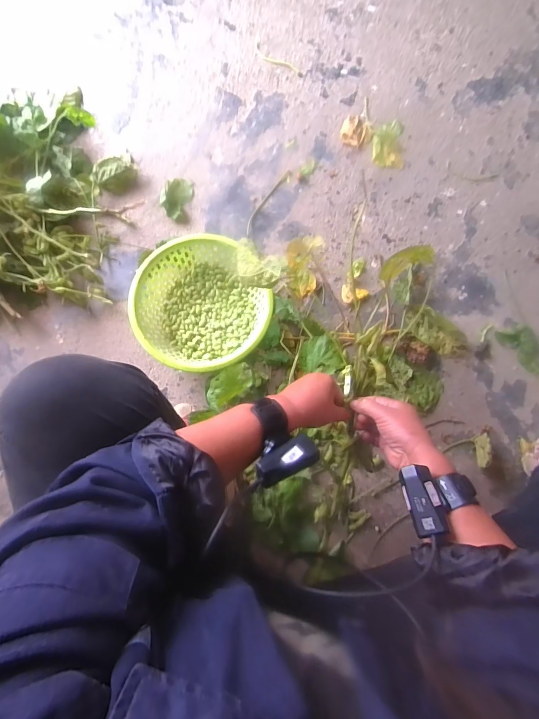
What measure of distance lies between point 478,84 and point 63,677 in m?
1.342

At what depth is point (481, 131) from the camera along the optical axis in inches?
36.77

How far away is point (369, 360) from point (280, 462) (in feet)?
0.729

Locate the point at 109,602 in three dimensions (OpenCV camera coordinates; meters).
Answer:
(-0.099, 0.151, 0.229)

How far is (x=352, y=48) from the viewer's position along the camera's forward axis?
978 mm

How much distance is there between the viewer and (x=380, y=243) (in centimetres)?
86.7

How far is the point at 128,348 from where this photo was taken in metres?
0.805

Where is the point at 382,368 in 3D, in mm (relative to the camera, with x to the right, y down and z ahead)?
(159, 12, 523)

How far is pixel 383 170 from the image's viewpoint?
35.69 inches

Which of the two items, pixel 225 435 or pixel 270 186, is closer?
pixel 225 435

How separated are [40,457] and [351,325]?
2.113ft

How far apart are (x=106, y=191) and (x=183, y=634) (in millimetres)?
907

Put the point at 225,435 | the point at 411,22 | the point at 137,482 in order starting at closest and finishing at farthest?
1. the point at 137,482
2. the point at 225,435
3. the point at 411,22

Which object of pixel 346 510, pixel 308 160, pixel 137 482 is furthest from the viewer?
pixel 308 160

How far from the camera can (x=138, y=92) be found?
0.947 m

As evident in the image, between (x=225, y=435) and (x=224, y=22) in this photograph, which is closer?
(x=225, y=435)

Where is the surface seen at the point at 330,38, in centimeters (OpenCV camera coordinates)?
(16.3, -85.9, 97.9)

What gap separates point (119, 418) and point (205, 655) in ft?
0.763

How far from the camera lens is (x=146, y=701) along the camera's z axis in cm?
17.9

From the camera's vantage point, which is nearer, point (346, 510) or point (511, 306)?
point (346, 510)

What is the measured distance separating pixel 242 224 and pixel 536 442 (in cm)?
79.4

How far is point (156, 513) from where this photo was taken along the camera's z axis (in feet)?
1.030

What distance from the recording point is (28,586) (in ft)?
0.720
